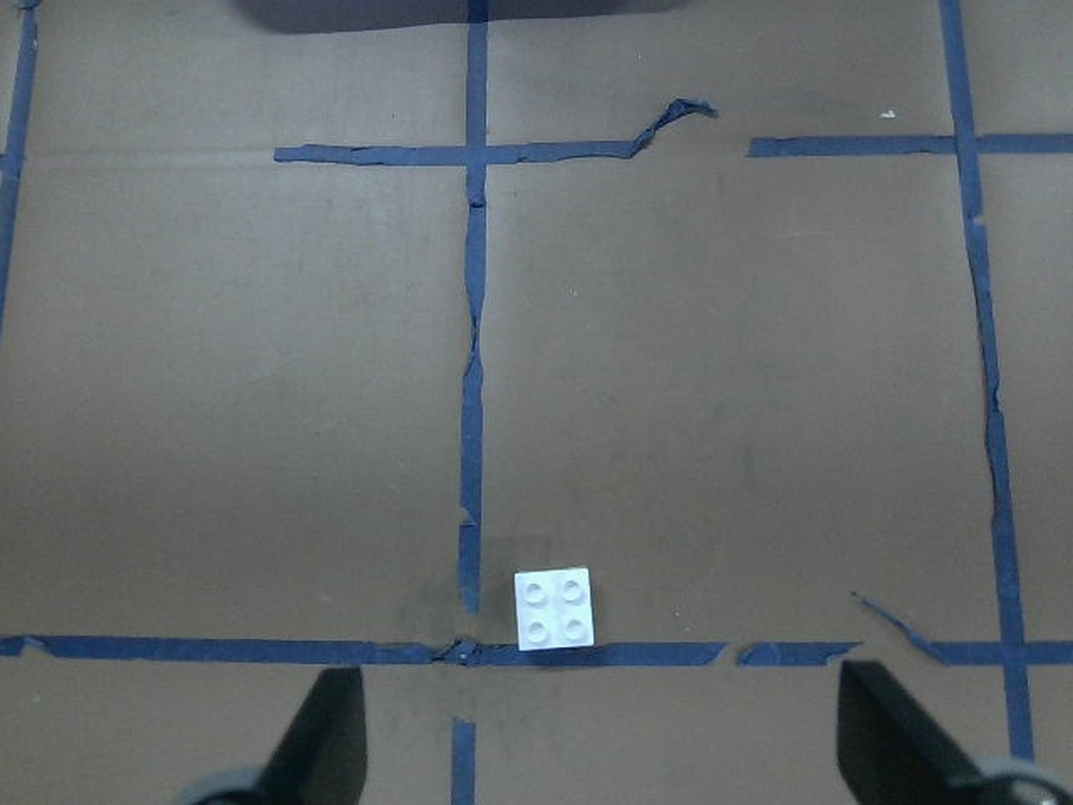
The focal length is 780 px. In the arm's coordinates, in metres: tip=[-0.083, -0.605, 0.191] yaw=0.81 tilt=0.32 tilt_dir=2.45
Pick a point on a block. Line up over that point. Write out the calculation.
Block: pixel (554, 599)
Going straight down, the gripper lands at: (581, 626)
Error right in the image ≈ -0.010 m
Error up in the image ≈ 0.011 m
Image right, in the arm's axes = (cos(yaw), sin(yaw)) = (cos(0.81), sin(0.81)) = (0.689, 0.724)
Image up, in the arm's axes = (-sin(yaw), cos(yaw)) = (-0.724, 0.689)
Move = error right × image right + error up × image up = -0.010 × (0.689, 0.724) + 0.011 × (-0.724, 0.689) = (-0.015, 0.000) m
Target = tip + move = (-0.083, -0.605) + (-0.015, 0.000) = (-0.098, -0.605) m
Distance to move = √((-0.015)² + 0.000²) = 0.015 m
Already lined up (within 0.02 m)? 0.015 < 0.02, so yes
